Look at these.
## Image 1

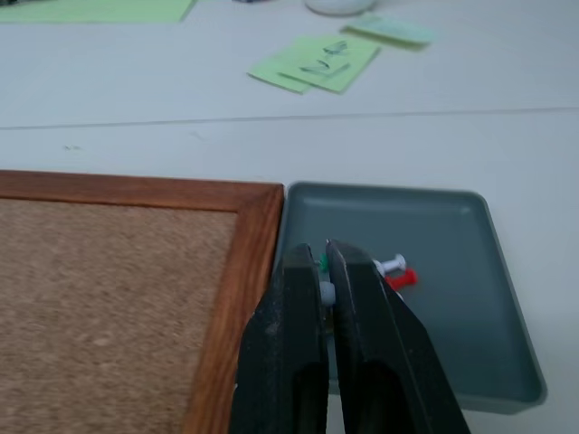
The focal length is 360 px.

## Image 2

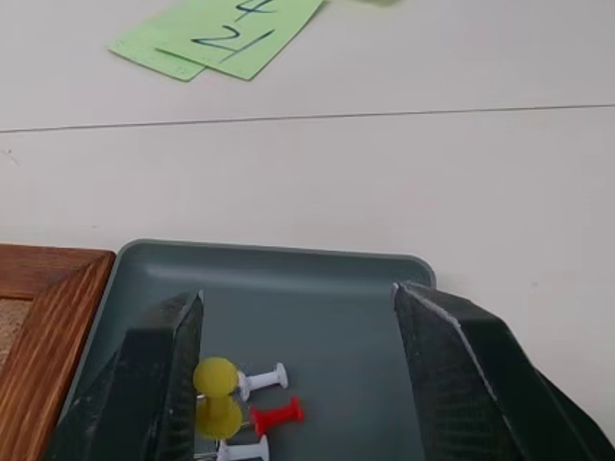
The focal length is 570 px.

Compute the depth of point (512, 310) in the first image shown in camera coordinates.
0.138 metres

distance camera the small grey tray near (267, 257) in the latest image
0.176 metres

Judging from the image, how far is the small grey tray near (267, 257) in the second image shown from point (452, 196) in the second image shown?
0.074 metres

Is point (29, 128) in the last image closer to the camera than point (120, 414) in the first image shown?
No

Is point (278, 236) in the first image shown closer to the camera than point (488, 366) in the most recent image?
No

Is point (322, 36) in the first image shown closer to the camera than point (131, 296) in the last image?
No

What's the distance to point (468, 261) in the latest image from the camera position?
0.187 metres

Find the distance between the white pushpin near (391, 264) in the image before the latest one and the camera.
0.154 metres

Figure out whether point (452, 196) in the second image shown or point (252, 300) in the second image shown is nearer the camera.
Point (252, 300) in the second image shown

